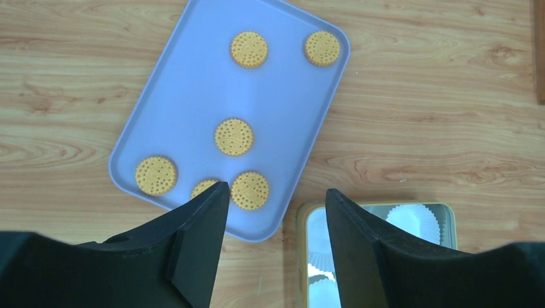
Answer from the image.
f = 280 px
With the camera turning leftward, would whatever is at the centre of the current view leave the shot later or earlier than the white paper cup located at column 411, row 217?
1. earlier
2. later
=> 2. later
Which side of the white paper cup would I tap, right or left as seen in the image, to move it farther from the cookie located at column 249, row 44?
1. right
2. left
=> 2. left
